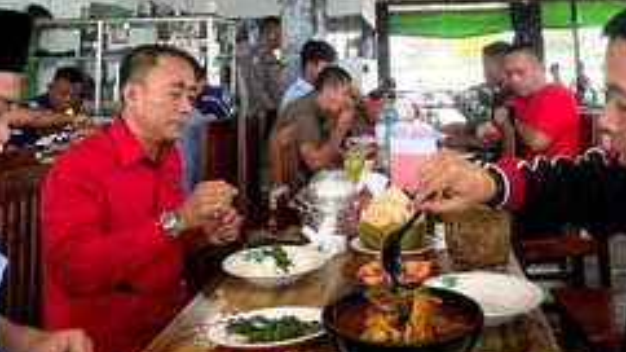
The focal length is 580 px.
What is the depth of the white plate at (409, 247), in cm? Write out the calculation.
Opposite edges: (347, 246), (441, 244)
Real size: about 33.9 cm
Size in pixels = sqrt((441 - 347)^2 + (246 - 244)^2) = 94 px
Distance = focal length * real size / size in pixels = 580 * 33.9 / 94 = 209.2 cm
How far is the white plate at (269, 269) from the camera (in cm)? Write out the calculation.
Opposite edges: (222, 267), (327, 259)
Real size: about 33.5 cm
Size in pixels = sqrt((327 - 222)^2 + (267 - 259)^2) = 105 px
Distance = focal length * real size / size in pixels = 580 * 33.5 / 105 = 185.0 cm
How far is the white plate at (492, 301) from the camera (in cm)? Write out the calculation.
Opposite edges: (423, 284), (545, 293)
Real size: about 32.4 cm
Size in pixels = sqrt((545 - 423)^2 + (293 - 284)^2) = 122 px
Distance = focal length * real size / size in pixels = 580 * 32.4 / 122 = 154.0 cm
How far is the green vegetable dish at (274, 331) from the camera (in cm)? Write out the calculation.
Opposite edges: (225, 330), (323, 326)
Real size: about 23.2 cm
Size in pixels = sqrt((323 - 225)^2 + (330 - 326)^2) = 98 px
Distance = focal length * real size / size in pixels = 580 * 23.2 / 98 = 137.3 cm
